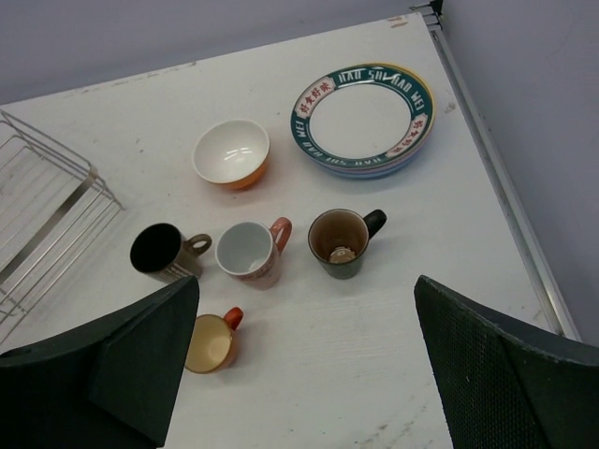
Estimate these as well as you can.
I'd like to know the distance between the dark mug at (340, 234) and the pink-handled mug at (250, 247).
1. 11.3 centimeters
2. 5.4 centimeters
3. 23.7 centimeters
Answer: 1. 11.3 centimeters
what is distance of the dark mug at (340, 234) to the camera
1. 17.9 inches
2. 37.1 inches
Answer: 1. 17.9 inches
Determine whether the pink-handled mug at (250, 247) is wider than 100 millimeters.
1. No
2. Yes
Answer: 1. No
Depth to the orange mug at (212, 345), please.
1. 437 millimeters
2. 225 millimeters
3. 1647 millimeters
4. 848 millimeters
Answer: 1. 437 millimeters
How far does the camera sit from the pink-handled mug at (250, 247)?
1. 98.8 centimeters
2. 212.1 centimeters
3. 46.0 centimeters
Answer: 3. 46.0 centimeters
